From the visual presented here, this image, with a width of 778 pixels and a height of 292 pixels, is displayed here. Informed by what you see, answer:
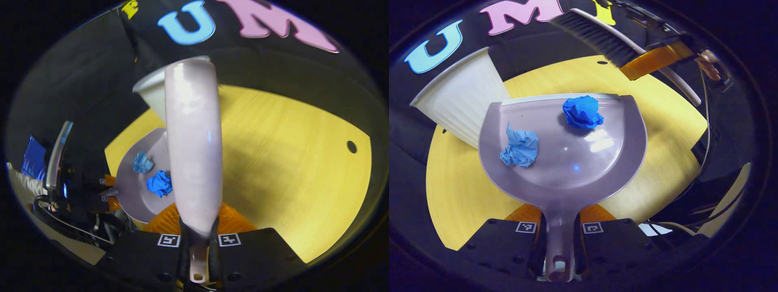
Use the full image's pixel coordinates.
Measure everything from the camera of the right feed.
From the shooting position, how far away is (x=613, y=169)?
0.478ft

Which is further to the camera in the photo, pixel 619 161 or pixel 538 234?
pixel 619 161

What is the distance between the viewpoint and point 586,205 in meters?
0.106

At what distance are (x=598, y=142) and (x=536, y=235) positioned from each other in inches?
4.99

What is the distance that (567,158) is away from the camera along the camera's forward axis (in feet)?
0.482

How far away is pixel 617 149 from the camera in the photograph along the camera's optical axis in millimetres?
157

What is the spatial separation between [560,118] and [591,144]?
0.168ft

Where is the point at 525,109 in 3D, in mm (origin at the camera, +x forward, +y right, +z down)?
(147, -71, -53)

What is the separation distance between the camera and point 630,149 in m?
0.146

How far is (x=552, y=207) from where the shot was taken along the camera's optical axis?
10.3 centimetres

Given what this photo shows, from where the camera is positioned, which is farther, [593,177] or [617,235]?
[593,177]

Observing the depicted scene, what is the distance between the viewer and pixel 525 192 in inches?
4.39

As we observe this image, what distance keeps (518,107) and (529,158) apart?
0.256 feet

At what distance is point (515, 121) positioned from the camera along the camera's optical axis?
0.144m

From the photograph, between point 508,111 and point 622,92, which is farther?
point 622,92

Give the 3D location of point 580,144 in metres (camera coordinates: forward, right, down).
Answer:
(0.152, -0.003, -0.001)

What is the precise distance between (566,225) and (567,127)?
119 millimetres
